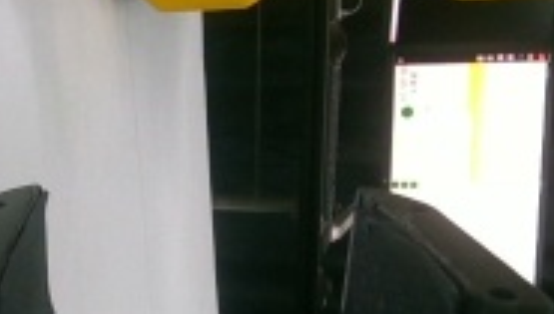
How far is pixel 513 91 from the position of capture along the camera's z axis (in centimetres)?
174.8

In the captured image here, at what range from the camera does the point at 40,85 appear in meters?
0.18

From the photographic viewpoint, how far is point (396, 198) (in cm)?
10.1

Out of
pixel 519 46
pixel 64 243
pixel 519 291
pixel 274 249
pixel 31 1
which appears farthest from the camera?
pixel 274 249

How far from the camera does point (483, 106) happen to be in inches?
68.86

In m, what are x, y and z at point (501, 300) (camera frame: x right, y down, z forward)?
(0.024, 0.016, 0.075)

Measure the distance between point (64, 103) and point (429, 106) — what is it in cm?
161.4

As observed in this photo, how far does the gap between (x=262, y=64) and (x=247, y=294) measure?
0.67m

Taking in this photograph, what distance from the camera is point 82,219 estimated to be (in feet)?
0.70

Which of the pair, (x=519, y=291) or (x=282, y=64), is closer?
(x=519, y=291)

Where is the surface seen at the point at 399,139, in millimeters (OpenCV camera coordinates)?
(299, -41, 1759)

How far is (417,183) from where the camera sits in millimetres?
1765

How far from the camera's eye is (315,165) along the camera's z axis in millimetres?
1289

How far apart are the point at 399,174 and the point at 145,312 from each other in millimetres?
1522

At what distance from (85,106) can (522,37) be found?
168.9 cm

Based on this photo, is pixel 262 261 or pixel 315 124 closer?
pixel 315 124

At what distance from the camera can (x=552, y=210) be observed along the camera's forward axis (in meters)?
2.04

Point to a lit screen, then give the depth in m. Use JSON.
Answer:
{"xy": [471, 157], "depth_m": 1.758}
